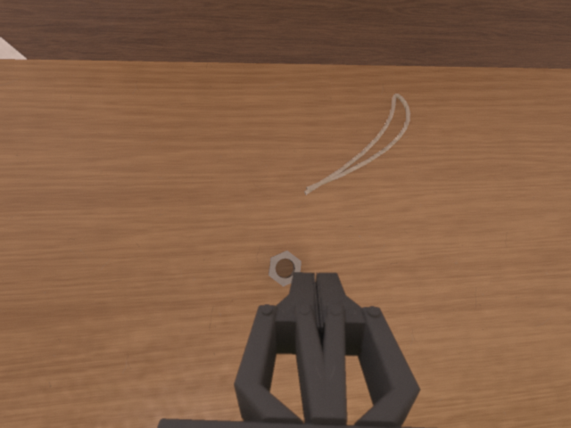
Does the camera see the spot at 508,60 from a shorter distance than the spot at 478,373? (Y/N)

N

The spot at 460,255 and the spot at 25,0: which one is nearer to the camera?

The spot at 460,255 is closer.

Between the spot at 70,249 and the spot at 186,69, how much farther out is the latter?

The spot at 186,69 is 5.1 centimetres farther back.

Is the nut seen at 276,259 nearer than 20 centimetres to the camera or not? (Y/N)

N

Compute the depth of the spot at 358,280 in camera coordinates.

Maybe 35.2 centimetres.

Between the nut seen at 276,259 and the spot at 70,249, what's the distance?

About 25.7 centimetres apart.

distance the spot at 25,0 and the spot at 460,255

Somewhere around 87.2 centimetres.

